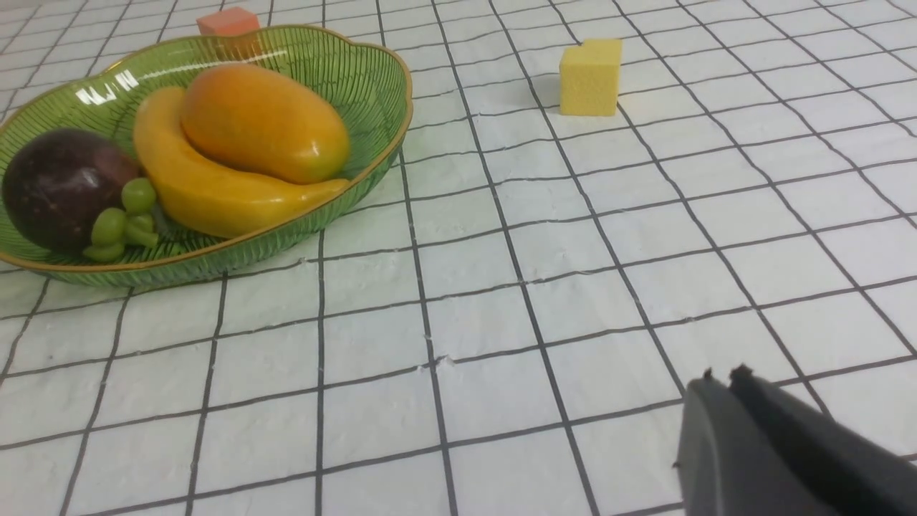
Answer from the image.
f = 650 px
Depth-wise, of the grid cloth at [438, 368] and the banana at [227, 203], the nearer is the grid cloth.
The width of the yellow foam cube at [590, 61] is 1.4in.
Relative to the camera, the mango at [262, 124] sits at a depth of 13.9in.
